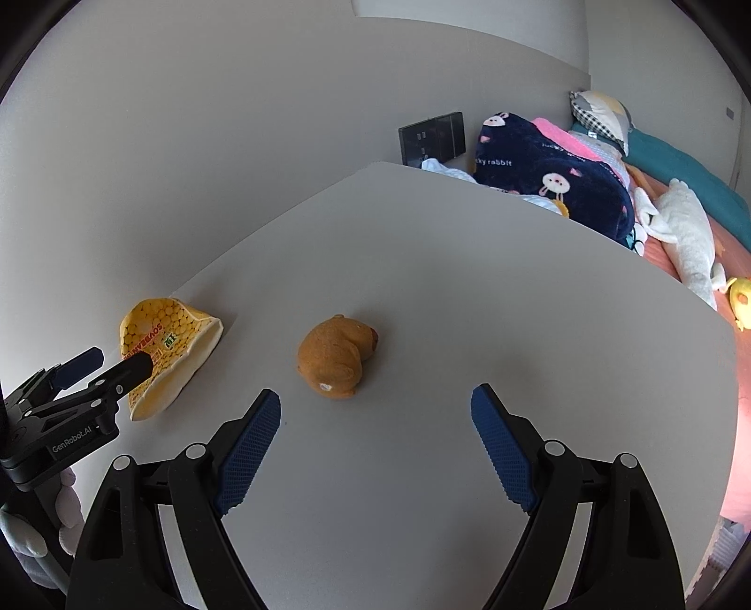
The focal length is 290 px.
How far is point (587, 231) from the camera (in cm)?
21.3
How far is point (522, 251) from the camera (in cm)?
20.6
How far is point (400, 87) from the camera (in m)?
0.311
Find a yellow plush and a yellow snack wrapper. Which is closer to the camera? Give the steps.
Yellow plush: pixel (332, 352), depth ≈ 14.3 cm
Yellow snack wrapper: pixel (178, 335), depth ≈ 18.6 cm
Compare the depths: 14.3 < 18.6
Closer: yellow plush
